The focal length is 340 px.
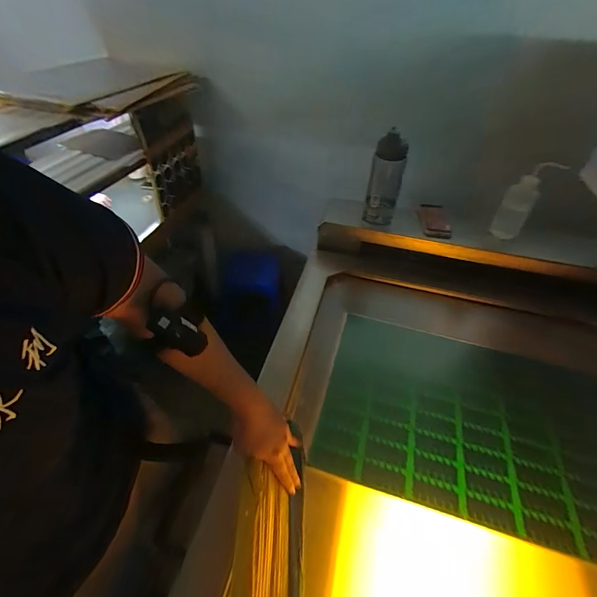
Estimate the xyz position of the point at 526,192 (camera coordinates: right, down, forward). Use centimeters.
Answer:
(60.6, -28.3, 89.4)

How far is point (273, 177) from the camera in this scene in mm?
1732

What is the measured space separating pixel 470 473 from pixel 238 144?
1.575 meters

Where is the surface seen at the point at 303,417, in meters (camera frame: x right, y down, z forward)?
(0.010, 0.239, 0.685)

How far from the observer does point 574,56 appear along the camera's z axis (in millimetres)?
1038

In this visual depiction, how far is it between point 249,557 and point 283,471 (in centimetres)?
12.2

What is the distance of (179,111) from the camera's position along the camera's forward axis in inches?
57.43

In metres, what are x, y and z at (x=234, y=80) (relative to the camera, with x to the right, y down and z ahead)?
(-0.262, -0.885, 1.332)

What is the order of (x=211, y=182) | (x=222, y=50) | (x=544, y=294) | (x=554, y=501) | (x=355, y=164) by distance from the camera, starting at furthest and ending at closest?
(x=211, y=182) > (x=355, y=164) > (x=222, y=50) > (x=544, y=294) > (x=554, y=501)

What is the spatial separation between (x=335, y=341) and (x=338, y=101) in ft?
3.293

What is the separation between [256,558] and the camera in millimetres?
432

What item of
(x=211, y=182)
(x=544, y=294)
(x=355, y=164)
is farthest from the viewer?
(x=211, y=182)

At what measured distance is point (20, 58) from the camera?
3.873ft

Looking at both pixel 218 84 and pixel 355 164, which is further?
pixel 355 164

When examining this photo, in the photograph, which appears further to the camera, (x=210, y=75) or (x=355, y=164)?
(x=355, y=164)

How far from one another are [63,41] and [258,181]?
90.8cm

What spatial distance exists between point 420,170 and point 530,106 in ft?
1.374

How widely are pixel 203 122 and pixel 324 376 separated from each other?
1.389 meters

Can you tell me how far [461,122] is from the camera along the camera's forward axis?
4.181ft

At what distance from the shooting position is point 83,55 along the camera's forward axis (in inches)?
47.93

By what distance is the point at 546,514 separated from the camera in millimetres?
576

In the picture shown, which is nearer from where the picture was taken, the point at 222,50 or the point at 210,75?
the point at 222,50

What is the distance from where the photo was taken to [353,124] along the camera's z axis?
1381 millimetres
